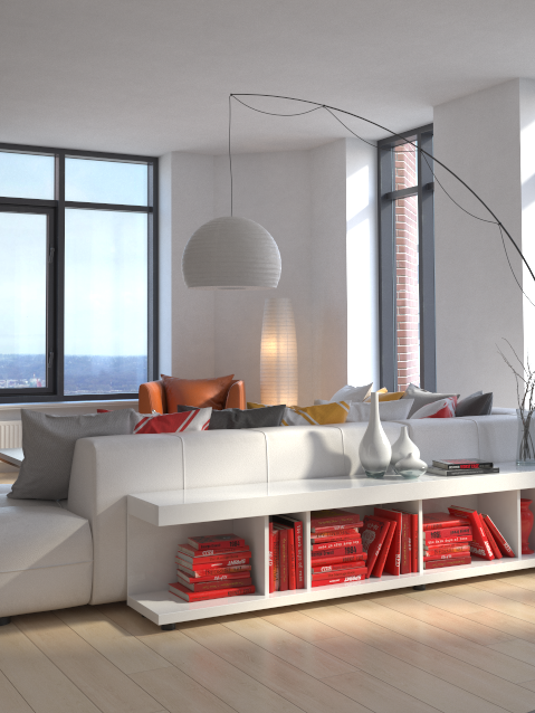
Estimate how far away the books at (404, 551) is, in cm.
460.4
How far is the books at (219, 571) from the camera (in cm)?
421.5
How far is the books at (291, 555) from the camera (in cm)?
433.9
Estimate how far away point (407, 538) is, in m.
4.597
